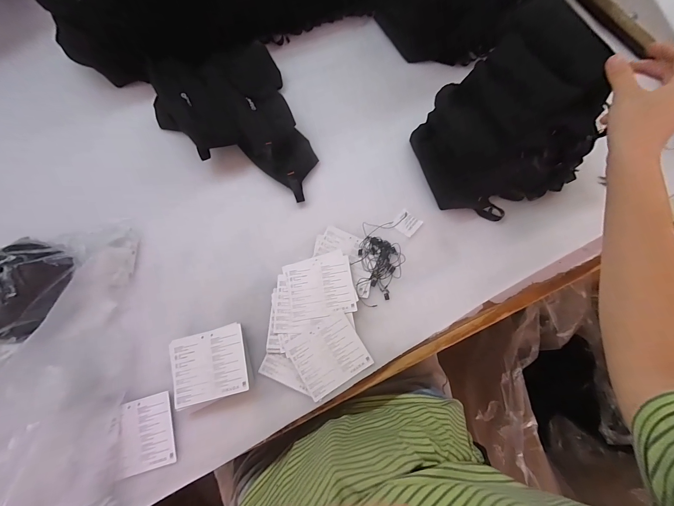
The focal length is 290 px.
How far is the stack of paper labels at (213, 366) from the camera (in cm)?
40.3
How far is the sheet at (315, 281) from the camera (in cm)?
44.9
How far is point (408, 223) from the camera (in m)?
0.493
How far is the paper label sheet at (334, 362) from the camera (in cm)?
41.8
